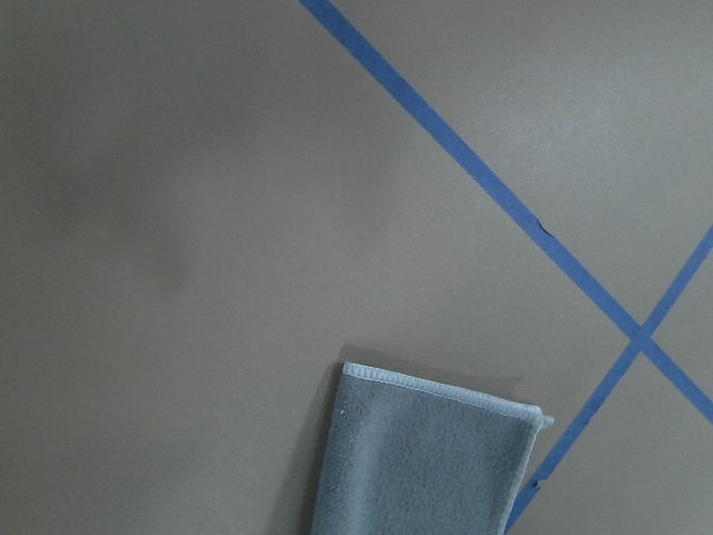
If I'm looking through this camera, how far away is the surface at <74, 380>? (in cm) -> 22.4cm
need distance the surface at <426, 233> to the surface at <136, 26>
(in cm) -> 15.8cm
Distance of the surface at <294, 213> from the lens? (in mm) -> 241mm
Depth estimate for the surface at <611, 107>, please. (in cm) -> 28.1cm
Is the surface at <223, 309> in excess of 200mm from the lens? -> yes
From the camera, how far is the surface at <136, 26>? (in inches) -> 8.4in
